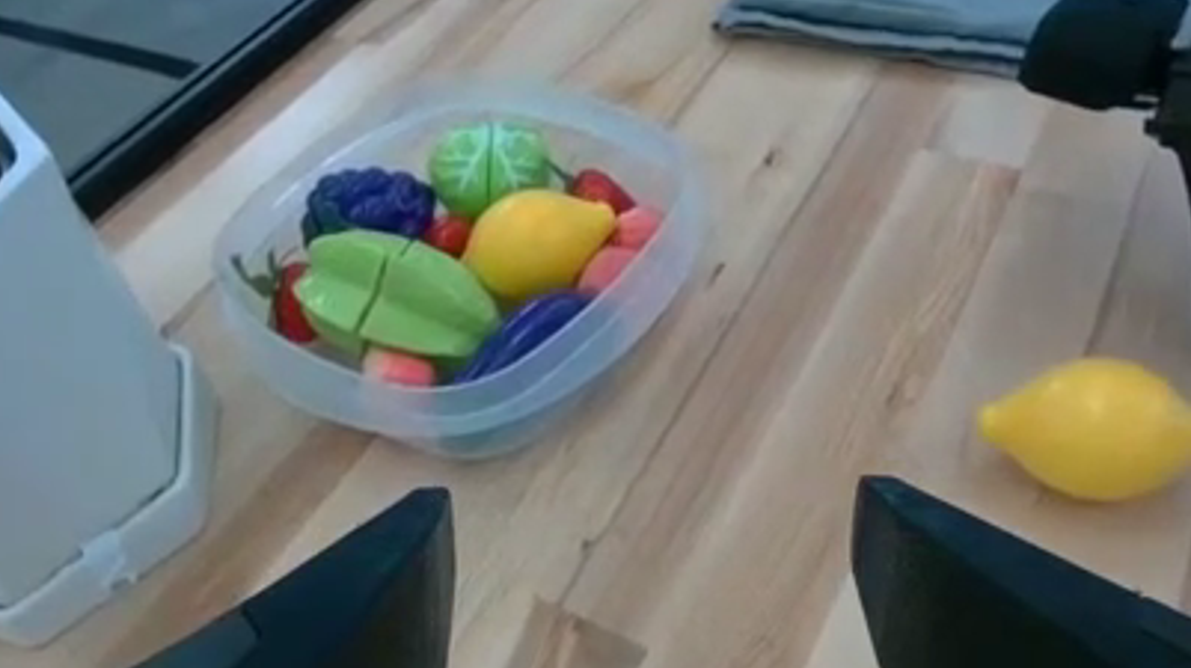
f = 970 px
How wide does the hand have to open to take the small yellow toy lemon at (1100, 431)? I need it in mm.
47 mm.
Along the viewing direction, how far away is the small yellow toy lemon at (1100, 431)? I need it in mm.
284 mm.
